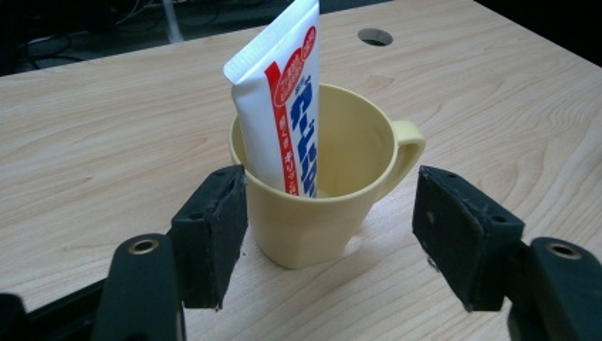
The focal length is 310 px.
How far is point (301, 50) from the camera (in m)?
0.11
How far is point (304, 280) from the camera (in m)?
0.21
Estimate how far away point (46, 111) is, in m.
0.29
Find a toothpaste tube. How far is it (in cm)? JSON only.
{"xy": [273, 71], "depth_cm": 10.1}
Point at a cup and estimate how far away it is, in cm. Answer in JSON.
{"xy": [371, 147], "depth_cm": 18.6}
